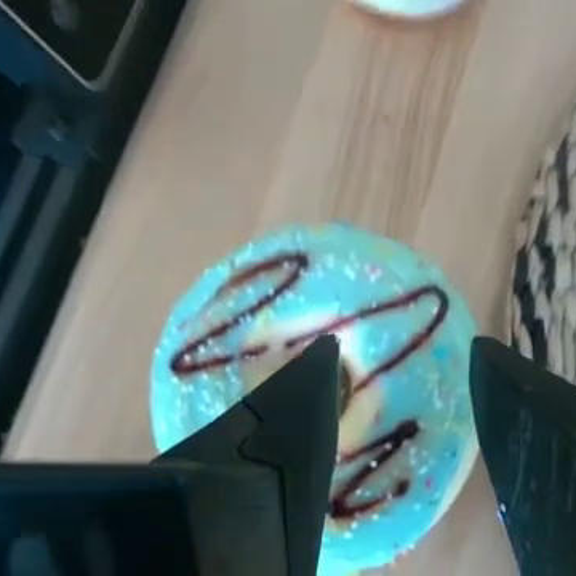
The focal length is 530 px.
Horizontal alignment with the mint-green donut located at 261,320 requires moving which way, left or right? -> left
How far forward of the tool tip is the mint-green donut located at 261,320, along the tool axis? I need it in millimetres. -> ~14 mm
